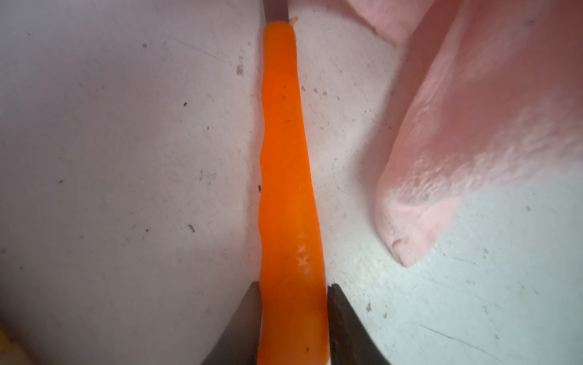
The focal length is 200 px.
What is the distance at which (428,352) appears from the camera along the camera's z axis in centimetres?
10.3

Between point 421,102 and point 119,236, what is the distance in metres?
0.16

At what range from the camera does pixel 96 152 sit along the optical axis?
93 millimetres

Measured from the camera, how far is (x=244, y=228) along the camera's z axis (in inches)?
3.88

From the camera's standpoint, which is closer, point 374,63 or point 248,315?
point 248,315

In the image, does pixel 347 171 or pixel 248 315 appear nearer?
pixel 248 315

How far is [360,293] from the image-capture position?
10.2 centimetres

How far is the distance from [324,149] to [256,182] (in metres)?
0.04

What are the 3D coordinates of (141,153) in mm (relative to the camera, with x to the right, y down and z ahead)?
(-70, -12, 95)

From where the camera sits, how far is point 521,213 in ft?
0.36

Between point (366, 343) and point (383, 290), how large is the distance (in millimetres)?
46

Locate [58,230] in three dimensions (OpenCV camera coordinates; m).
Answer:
(-0.105, 0.021, 0.091)

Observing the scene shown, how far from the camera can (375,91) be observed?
0.10 m

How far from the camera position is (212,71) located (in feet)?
0.33

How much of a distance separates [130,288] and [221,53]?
0.11m

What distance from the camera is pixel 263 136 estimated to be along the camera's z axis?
10.0cm
